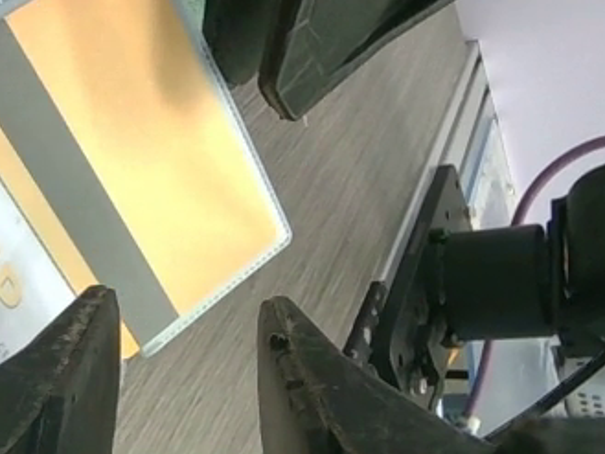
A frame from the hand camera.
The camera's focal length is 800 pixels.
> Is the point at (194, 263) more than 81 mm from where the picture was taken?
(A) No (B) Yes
B
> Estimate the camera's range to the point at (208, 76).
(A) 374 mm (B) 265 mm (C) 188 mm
C
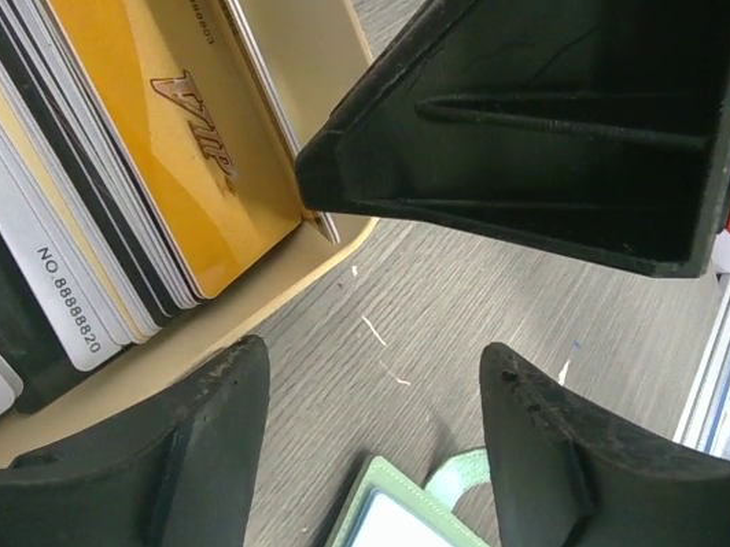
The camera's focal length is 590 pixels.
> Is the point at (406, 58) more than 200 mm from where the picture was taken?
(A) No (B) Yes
A
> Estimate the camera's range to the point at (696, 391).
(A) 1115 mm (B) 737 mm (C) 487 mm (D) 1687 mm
C
